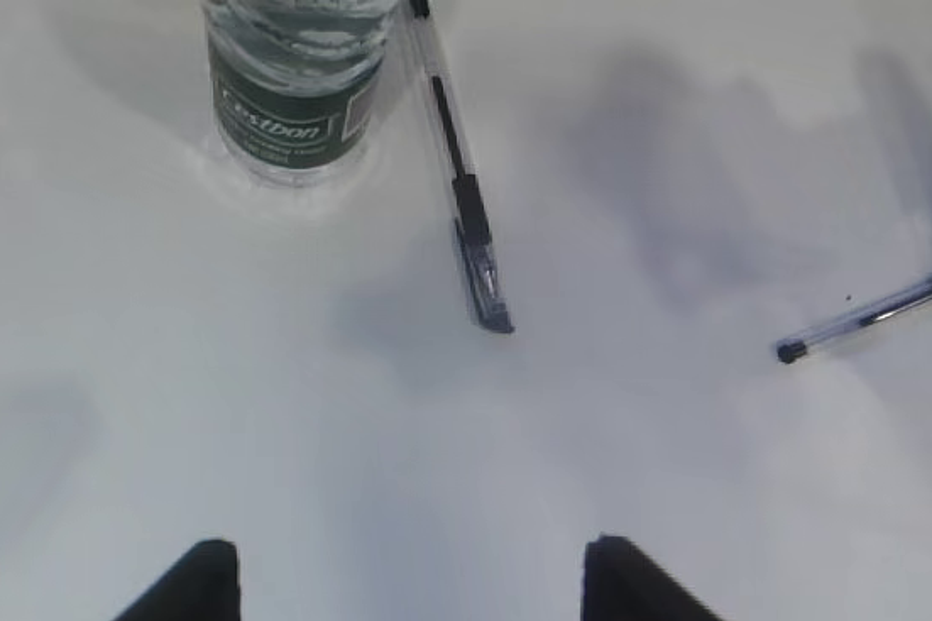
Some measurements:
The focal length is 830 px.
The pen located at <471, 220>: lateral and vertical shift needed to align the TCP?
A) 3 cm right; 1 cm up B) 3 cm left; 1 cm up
A)
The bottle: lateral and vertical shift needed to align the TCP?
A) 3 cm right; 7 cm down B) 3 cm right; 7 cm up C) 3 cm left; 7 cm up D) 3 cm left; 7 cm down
C)
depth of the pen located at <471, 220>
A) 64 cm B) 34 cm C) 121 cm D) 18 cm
B)
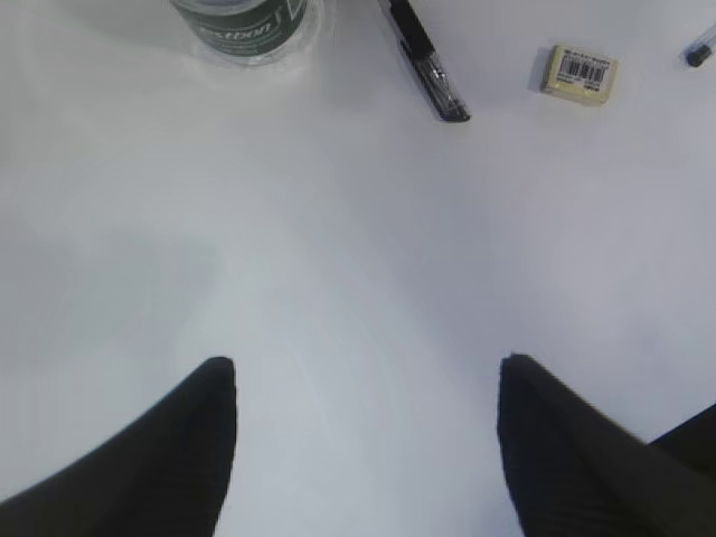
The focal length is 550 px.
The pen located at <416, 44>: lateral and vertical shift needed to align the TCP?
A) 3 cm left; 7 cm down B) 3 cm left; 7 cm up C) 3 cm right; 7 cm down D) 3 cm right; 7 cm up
D)
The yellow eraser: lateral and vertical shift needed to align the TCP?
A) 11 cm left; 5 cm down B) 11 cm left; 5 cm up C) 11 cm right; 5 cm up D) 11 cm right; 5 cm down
C)
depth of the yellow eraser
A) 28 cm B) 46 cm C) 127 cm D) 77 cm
A)
